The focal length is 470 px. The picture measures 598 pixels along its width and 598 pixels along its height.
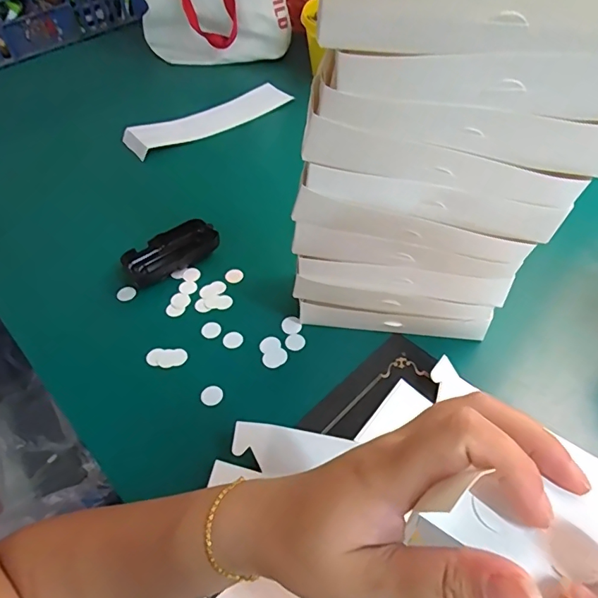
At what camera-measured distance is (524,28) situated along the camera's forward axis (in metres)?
0.232

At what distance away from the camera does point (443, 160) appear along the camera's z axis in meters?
0.305

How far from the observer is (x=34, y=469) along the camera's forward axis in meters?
0.865

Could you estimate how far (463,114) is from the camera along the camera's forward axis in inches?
10.87

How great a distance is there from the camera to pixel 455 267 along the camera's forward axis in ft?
1.283

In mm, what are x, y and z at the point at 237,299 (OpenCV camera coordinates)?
(-69, 0, 525)

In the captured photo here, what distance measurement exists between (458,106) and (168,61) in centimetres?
80.0

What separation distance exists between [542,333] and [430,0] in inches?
20.15

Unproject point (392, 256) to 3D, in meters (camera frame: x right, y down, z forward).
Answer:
(0.078, -0.036, 0.394)

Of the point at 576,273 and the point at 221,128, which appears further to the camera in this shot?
the point at 221,128

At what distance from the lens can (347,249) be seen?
400 millimetres

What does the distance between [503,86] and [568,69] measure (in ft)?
0.102

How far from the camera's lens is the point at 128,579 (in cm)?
25.3

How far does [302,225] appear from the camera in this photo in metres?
0.387

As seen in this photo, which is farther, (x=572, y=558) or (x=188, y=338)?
(x=188, y=338)

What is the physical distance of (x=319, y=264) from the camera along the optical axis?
42.1 cm

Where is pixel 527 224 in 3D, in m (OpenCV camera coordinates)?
(0.165, -0.054, 0.342)

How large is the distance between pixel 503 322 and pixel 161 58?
2.604 feet

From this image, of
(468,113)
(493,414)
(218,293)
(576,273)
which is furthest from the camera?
(576,273)

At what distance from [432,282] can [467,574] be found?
277mm

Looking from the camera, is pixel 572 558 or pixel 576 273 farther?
pixel 576 273

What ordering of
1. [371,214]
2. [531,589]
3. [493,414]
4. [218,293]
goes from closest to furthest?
[531,589] < [493,414] < [371,214] < [218,293]

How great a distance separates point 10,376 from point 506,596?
1065 mm
